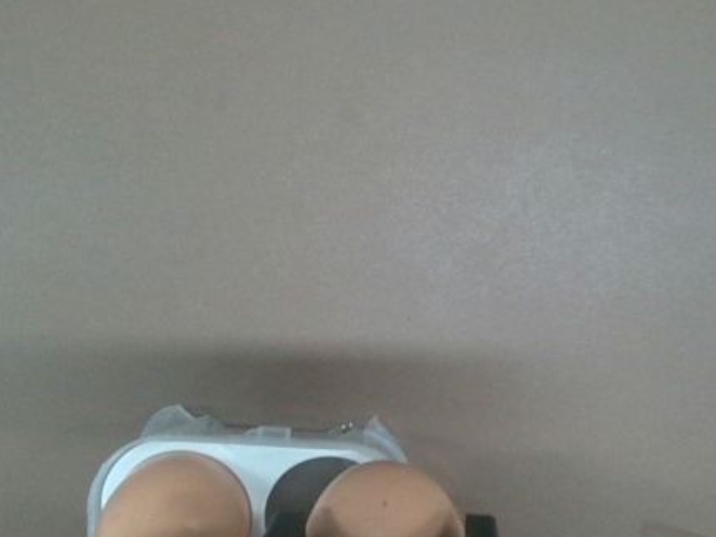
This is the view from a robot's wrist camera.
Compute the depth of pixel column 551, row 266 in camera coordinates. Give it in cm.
Roughly 22.8 cm.

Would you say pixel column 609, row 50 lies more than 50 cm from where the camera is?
No.

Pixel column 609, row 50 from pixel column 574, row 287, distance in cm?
Roughly 8.7 cm.

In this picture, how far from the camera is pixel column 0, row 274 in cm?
Roughly 24.9 cm.

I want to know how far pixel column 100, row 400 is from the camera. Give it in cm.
Roughly 24.3 cm.

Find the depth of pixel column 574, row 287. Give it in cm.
Roughly 22.6 cm.

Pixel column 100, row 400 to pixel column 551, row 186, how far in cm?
Roughly 18.2 cm.

